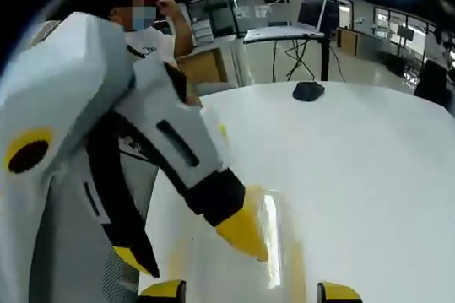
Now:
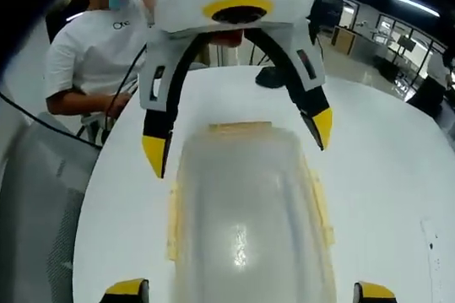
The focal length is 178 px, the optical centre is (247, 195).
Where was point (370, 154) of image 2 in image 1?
[397, 150]
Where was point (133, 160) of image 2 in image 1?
hidden
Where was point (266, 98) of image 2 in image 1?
[306, 111]
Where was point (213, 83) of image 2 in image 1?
[256, 101]
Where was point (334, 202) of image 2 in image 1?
[378, 191]
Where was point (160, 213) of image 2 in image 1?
hidden
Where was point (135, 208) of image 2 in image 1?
hidden
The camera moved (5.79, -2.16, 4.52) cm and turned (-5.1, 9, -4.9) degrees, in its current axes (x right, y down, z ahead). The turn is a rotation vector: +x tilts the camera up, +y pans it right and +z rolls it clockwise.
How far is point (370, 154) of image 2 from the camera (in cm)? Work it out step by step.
Match in image 1: (397, 150)
Lens distortion: too large to triangulate
Depth by eye ≈ 25.4 cm
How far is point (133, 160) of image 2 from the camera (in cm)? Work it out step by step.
Match in image 1: hidden, so can't triangulate
Depth by eye ≈ 22.9 cm
